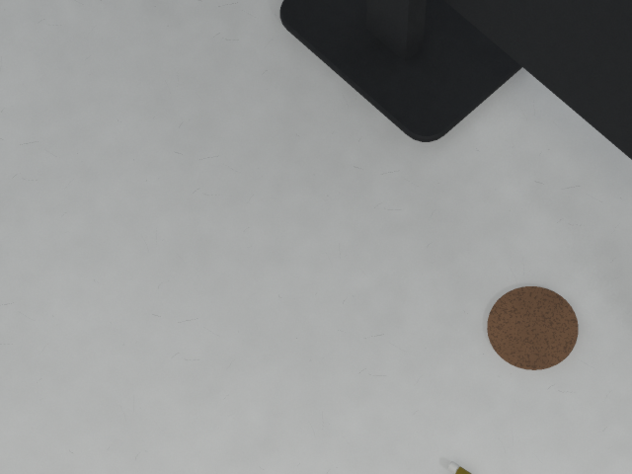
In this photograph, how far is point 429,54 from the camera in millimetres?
2743

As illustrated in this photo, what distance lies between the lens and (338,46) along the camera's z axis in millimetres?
2747

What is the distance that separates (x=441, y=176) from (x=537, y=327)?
0.610 ft

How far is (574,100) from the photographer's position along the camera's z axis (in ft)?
8.441

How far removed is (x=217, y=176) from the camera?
2.691 metres

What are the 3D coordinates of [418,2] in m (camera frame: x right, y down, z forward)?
(0.098, -0.225, 2.658)

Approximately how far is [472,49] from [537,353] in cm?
33.3

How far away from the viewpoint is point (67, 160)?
8.854 ft

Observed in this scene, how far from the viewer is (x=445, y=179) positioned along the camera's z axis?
2690mm

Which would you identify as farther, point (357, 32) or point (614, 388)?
point (357, 32)

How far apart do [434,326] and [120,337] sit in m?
0.297

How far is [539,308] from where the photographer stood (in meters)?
2.621

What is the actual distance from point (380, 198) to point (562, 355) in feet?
0.784

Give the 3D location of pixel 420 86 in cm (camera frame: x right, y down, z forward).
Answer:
(10.3, -14.8, 272.6)

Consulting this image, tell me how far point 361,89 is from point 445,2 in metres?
0.132

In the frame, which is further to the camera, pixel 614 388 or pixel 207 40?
pixel 207 40

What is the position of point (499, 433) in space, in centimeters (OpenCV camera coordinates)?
(17.0, 18.2, 256.7)

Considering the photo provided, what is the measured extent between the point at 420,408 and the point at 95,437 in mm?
303

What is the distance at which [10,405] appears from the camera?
2579 millimetres

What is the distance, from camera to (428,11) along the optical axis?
2766mm
